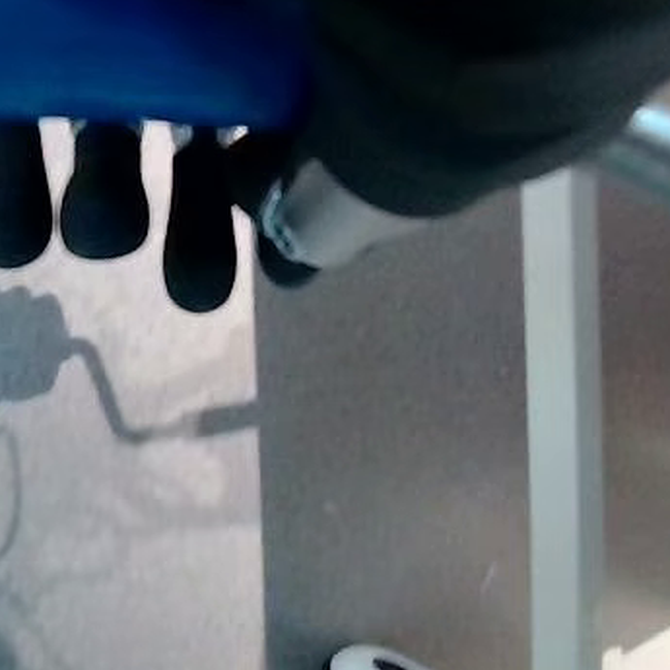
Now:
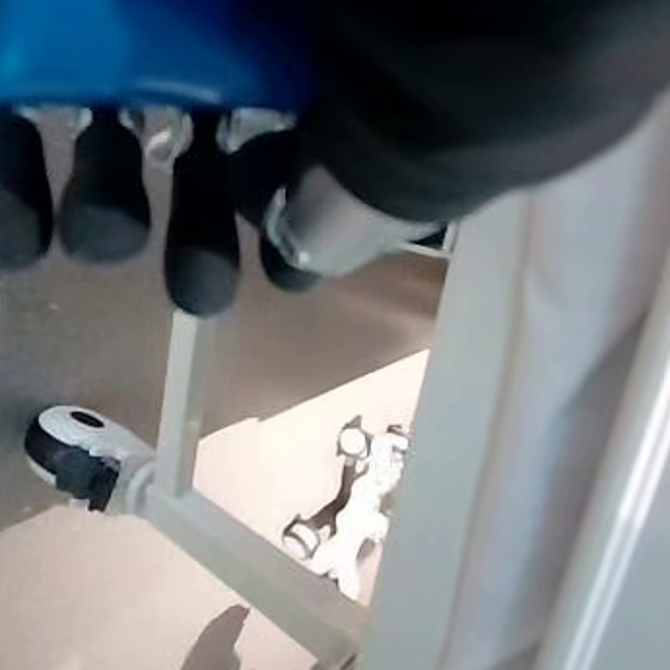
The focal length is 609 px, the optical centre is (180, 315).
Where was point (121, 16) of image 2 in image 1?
moved
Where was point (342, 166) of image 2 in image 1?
on the gripper
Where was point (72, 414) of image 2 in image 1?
[376, 664]
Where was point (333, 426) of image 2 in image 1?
out of view
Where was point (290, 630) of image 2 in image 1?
out of view
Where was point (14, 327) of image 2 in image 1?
[286, 537]
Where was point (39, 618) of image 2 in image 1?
out of view
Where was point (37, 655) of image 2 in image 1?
out of view
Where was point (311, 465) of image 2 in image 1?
out of view
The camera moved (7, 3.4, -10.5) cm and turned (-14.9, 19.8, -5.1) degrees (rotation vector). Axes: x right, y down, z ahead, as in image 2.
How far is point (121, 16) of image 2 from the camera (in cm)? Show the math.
Same point in image 1: it moved, so can't triangulate
Depth by eye ≈ 6.7 cm
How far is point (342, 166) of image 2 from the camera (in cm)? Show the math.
Same point in image 1: it moves with the camera, so can't triangulate
Depth by eye ≈ 8.6 cm
